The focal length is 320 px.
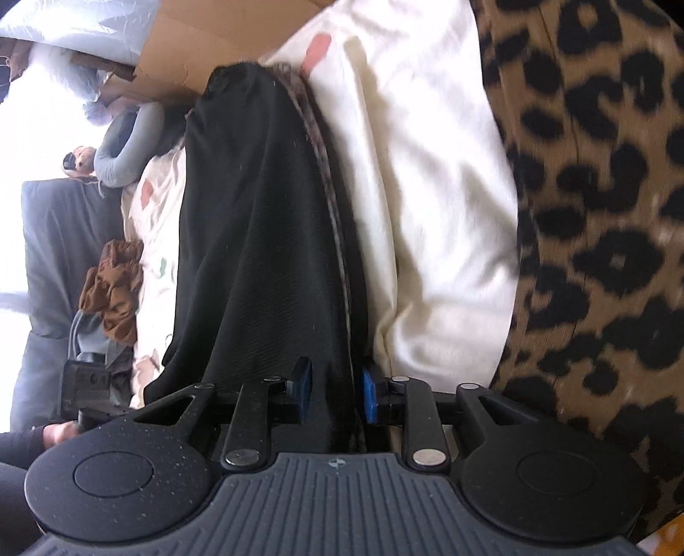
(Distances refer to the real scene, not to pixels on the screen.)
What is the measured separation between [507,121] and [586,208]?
0.113 ft

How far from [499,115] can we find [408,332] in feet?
0.323

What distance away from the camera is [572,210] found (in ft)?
0.231

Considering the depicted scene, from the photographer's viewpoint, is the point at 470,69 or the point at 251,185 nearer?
the point at 470,69

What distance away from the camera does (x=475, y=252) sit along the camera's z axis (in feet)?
0.420

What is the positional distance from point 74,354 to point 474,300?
3.331 feet

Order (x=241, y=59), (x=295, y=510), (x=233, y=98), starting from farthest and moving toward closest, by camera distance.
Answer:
1. (x=241, y=59)
2. (x=233, y=98)
3. (x=295, y=510)

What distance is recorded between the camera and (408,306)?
14.8 cm

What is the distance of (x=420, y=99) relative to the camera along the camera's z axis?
0.157 m

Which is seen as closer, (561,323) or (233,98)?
(561,323)

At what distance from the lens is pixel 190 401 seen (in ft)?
0.257

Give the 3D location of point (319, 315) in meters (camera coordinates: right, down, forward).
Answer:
(-0.011, 0.012, 0.162)

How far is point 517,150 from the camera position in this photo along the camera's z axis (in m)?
0.075

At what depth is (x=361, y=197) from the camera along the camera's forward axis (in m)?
0.174

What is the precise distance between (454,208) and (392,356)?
75 mm

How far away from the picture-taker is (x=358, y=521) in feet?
0.140

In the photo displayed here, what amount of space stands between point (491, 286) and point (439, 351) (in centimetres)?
3.6

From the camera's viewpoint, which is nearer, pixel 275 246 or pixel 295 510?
pixel 295 510

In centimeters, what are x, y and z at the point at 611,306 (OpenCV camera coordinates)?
(8.1, 0.4, 6.9)

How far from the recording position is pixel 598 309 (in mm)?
74

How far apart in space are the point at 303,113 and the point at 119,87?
745 millimetres

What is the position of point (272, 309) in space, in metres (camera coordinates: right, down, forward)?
(-0.039, 0.010, 0.178)

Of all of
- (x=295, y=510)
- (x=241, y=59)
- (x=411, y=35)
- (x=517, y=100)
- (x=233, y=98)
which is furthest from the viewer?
(x=241, y=59)
